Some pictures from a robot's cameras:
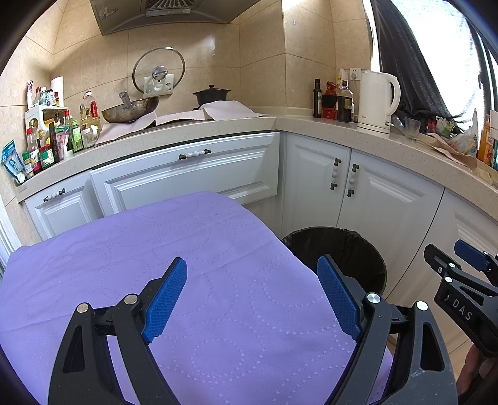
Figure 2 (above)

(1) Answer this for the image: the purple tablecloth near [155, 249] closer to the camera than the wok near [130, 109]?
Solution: yep
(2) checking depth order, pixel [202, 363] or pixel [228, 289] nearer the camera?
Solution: pixel [202, 363]
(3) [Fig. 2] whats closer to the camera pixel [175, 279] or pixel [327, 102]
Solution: pixel [175, 279]
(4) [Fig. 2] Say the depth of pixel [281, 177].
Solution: about 90.8 centimeters
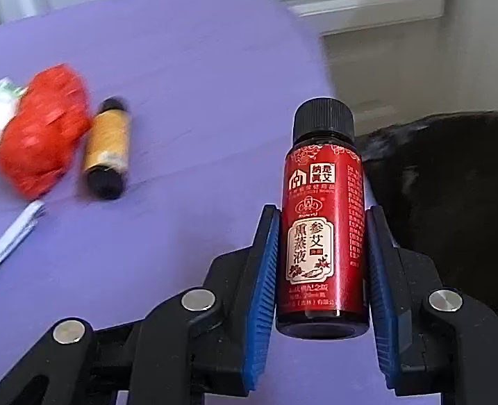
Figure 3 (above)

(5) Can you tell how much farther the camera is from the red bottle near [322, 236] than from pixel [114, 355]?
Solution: about 2.6 centimeters
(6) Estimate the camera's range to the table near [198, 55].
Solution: about 30.2 centimeters
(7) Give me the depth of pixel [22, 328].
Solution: about 17.6 centimeters
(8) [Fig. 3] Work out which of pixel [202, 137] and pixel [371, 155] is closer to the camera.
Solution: pixel [202, 137]
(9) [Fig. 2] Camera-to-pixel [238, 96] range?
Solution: about 117.9 centimeters
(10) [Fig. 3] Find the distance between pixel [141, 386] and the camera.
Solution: about 6.5 centimeters
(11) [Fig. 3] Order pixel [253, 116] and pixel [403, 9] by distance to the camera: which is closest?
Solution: pixel [253, 116]
